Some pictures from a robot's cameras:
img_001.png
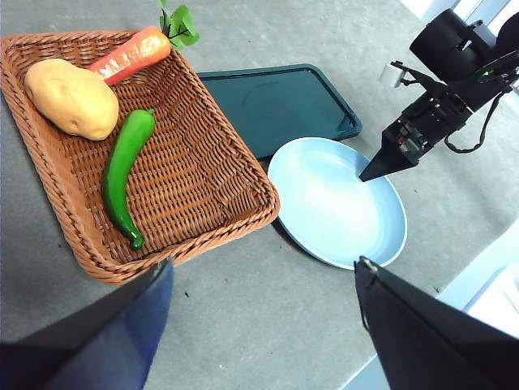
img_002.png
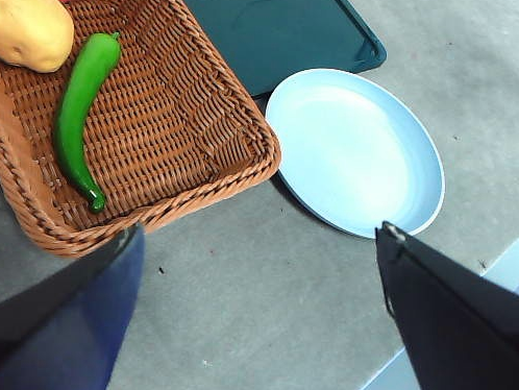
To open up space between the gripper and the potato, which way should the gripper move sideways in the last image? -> Right
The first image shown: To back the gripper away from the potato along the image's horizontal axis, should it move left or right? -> Right
